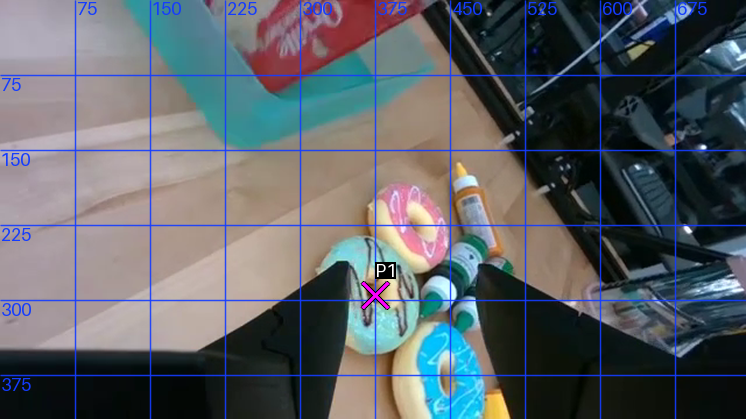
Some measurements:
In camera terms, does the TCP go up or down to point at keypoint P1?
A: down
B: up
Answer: A: down
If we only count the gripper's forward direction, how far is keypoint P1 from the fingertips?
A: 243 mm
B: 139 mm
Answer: B: 139 mm
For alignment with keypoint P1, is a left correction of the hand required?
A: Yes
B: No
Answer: A: Yes
